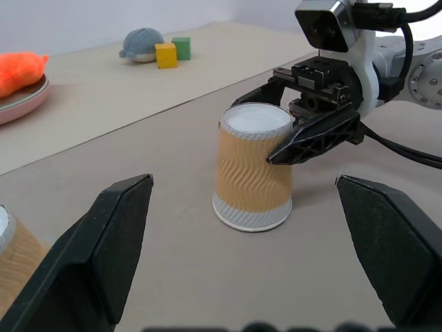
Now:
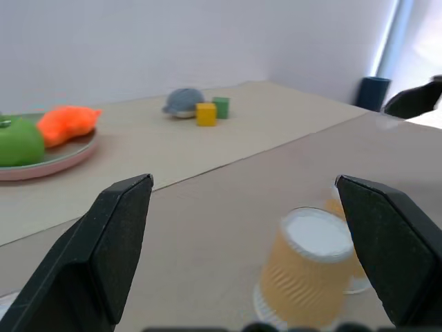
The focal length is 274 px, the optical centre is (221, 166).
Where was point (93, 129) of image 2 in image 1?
[42, 77]
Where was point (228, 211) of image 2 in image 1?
[191, 144]
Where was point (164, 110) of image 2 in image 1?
[121, 54]
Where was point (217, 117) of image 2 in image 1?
[178, 58]
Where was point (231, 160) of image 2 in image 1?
[194, 98]
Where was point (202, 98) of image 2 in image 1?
[161, 39]
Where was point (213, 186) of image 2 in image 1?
[176, 123]
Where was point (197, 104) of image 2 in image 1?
[156, 45]
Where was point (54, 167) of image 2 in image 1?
[1, 117]
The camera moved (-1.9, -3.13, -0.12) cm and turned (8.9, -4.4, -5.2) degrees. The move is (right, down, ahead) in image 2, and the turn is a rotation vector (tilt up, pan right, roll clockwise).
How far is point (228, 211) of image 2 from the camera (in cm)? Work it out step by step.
Same point in image 1: (191, 144)
Lens distortion: small
Without the rotation = (191, 144) rotated by (-8.9, 4.4, 5.2) degrees = (212, 185)
Disparity in y = 185 − 211 = -26 px
Pixels from centre = 185 − 166 = 19 px
Depth = (focal length × move down − pixels from centre × move ahead) ÷ disparity = (274 × (-3.13) − 19 × (-0.12)) ÷ (-26) = (-857.62 − (-2.28)) ÷ (-26) = -855.34 ÷ (-26) = 32.9 cm
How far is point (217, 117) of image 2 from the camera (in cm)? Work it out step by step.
Same point in image 1: (178, 58)
Lens distortion: small
Without the rotation = (178, 58) rotated by (-8.9, 4.4, 5.2) degrees = (208, 103)
Disparity in y = 103 − 117 = -14 px
Pixels from centre = 103 − 166 = -63 px
Depth = (focal length × move down − pixels from centre × move ahead) ÷ disparity = (274 × (-3.13) − (-63) × (-0.12)) ÷ (-14) = (-857.62 − 7.56) ÷ (-14) = -865.18 ÷ (-14) = 61.8 cm
